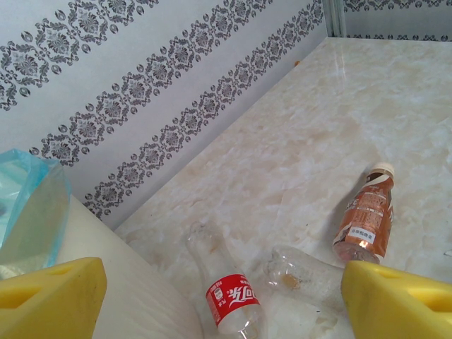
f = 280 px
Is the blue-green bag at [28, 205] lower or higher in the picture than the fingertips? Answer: The blue-green bag at [28, 205] is higher in the picture.
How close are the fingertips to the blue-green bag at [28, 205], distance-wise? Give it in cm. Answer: 15.8 centimetres away.
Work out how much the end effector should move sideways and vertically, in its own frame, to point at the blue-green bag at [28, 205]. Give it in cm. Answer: The sideways and vertical offset from the gripper's axis to the blue-green bag at [28, 205] is 13.0 centimetres to the left and 2.9 centimetres down.
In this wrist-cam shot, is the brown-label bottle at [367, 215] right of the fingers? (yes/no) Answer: Yes.
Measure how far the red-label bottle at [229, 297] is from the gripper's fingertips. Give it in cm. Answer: 27.7 centimetres in a straight line.
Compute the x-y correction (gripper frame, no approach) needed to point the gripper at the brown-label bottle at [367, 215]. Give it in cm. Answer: The gripper should go 17.7 centimetres to the right and 12.5 centimetres down.
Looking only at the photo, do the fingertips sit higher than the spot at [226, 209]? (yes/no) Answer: No.
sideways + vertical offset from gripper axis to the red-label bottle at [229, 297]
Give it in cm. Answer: Aligning the claw with the red-label bottle at [229, 297] in gripper coordinates takes 0.9 centimetres to the right and 21.8 centimetres down.
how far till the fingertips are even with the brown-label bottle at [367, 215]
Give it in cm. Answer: Still 21.3 centimetres.
